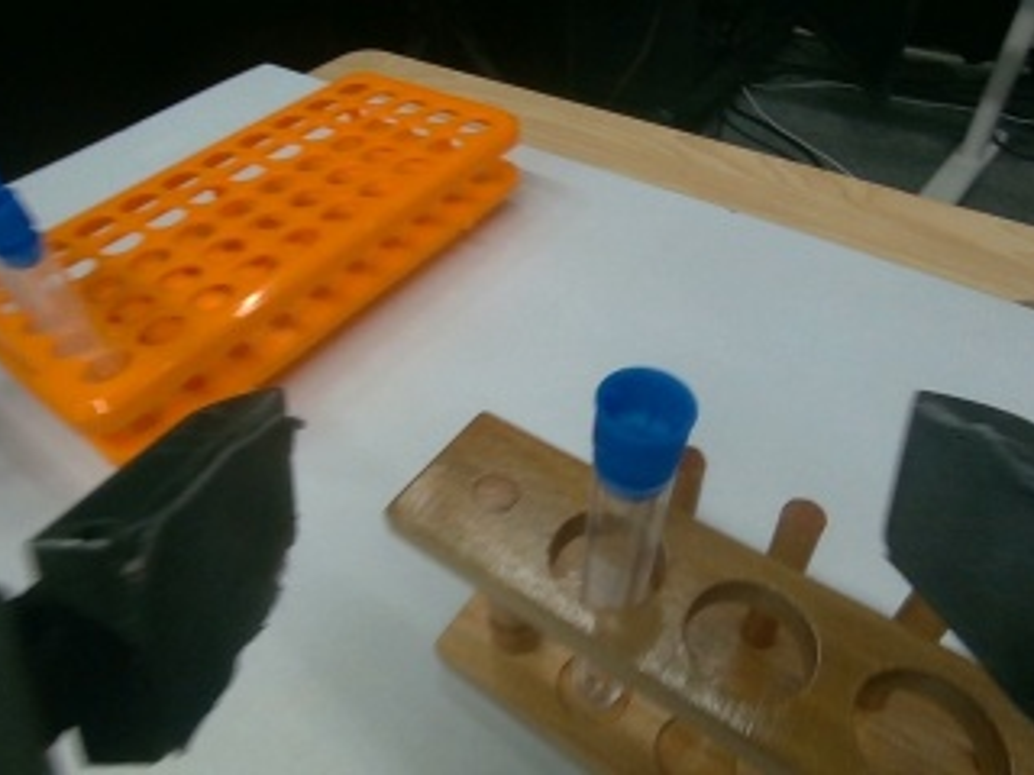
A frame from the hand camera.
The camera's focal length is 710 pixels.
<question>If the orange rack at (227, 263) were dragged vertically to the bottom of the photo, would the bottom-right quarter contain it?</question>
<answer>no</answer>
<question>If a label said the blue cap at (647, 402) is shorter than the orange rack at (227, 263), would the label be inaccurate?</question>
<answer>no</answer>
